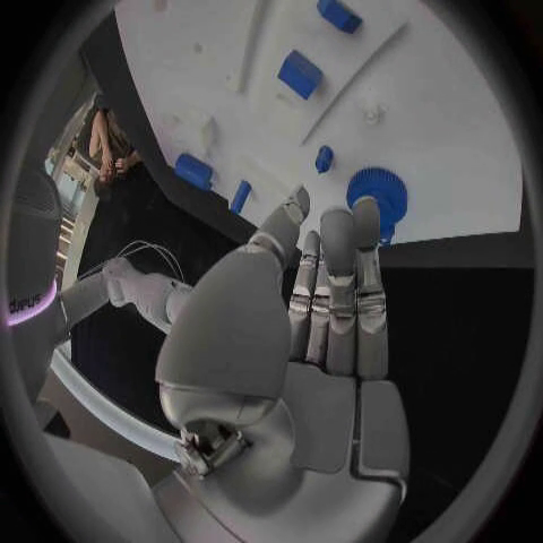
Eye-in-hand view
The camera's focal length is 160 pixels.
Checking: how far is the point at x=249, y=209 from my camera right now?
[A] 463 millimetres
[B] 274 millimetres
[B] 274 millimetres
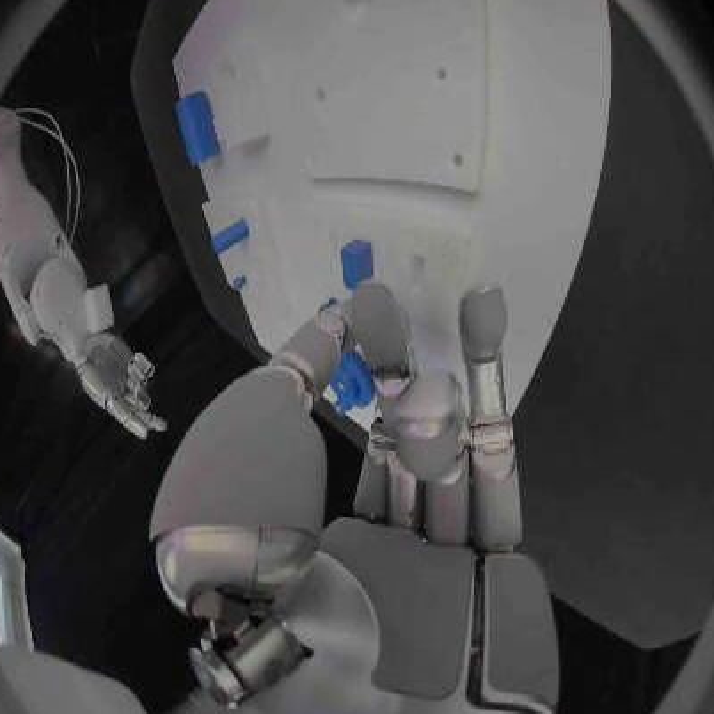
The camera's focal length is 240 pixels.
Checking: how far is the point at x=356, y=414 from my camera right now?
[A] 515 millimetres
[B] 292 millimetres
[B] 292 millimetres
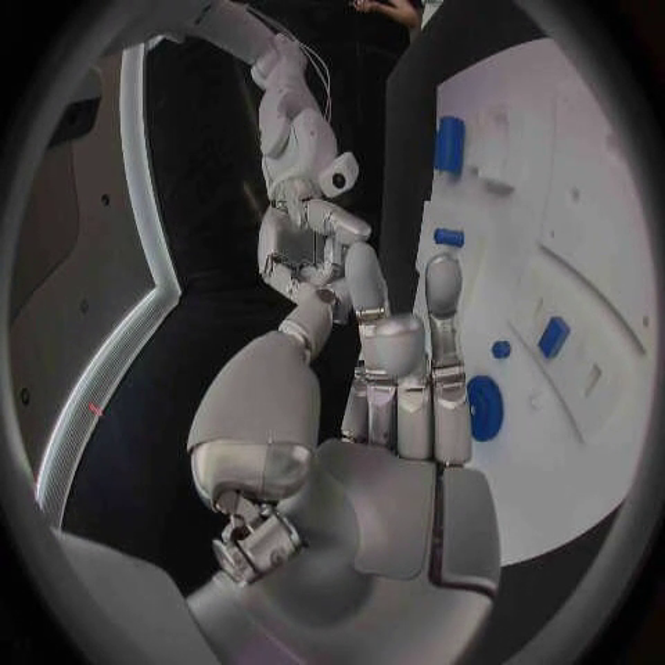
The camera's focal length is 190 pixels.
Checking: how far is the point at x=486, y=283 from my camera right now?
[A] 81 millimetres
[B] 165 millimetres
[B] 165 millimetres
